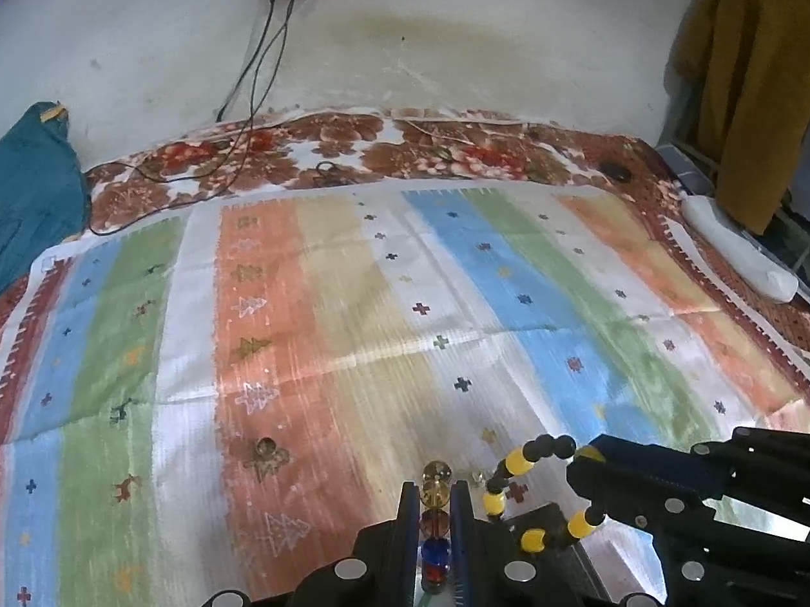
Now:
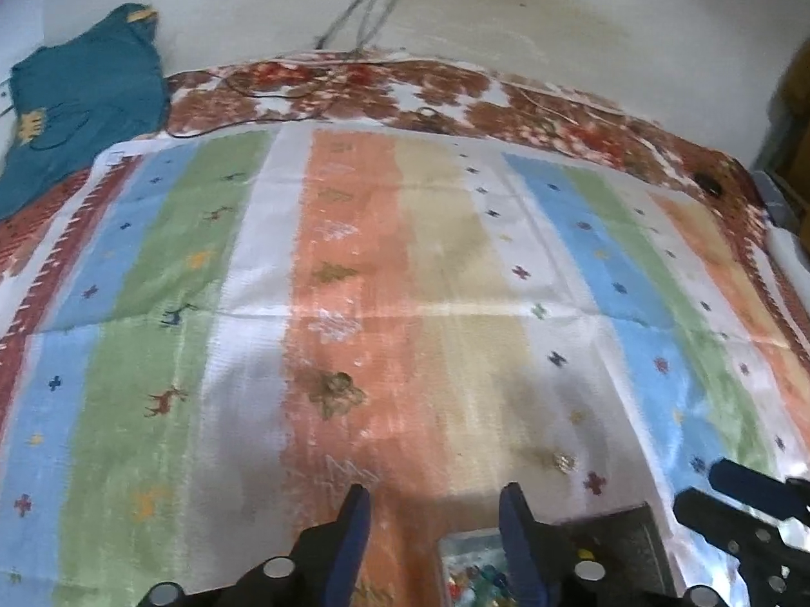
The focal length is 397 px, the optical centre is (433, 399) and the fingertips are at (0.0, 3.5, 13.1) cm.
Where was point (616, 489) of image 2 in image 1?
[538, 494]
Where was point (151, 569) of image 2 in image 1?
out of view
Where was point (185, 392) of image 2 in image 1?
[140, 478]
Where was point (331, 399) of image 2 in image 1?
[261, 463]
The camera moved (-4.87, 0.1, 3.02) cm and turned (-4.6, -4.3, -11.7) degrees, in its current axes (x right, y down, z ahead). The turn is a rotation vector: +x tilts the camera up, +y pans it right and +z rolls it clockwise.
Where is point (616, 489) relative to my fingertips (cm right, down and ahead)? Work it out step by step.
In image 1: (538, 494)
Lens distortion: too large to triangulate
Depth ≈ 28.9 cm
Right of the camera ≈ 14.6 cm
Down from the camera ≈ 7.3 cm
From the fingertips = (right, down, depth) - fingertips = (14.6, 7.3, 28.9) - (0.0, 3.5, 13.1) = (14.6, 3.8, 15.8) cm
Between the fingers? no
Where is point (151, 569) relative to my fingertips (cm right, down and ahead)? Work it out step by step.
In image 1: out of view, so can't triangulate
Depth ≈ 18.6 cm
Right of the camera ≈ -17.9 cm
Down from the camera ≈ 10.8 cm
From the fingertips = (right, down, depth) - fingertips = (-17.9, 10.8, 18.6) - (0.0, 3.5, 13.1) = (-17.9, 7.3, 5.5) cm
Between the fingers? no
